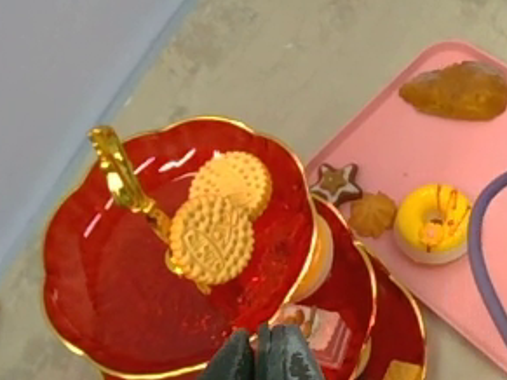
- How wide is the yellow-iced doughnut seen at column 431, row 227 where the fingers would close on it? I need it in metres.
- about 0.058 metres
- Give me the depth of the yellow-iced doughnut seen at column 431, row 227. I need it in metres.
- about 0.605 metres
